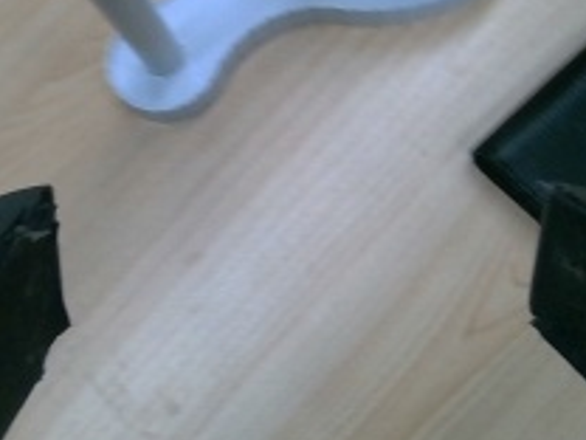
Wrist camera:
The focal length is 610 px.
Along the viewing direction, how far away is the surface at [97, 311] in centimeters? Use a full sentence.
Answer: The z-distance from the camera to the surface at [97, 311] is 28.3 centimetres.
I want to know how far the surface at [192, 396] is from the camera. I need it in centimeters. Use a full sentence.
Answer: The distance between the lens and the surface at [192, 396] is 27.4 centimetres.
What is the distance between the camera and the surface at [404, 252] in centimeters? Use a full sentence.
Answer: Looking through the camera, the surface at [404, 252] is about 27.6 centimetres away.
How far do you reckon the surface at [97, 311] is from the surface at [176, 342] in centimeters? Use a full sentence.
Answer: The distance from the surface at [97, 311] to the surface at [176, 342] is 4.1 centimetres.
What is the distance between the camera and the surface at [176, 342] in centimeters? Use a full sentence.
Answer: Seen from the camera, the surface at [176, 342] lies at a depth of 27.8 centimetres.
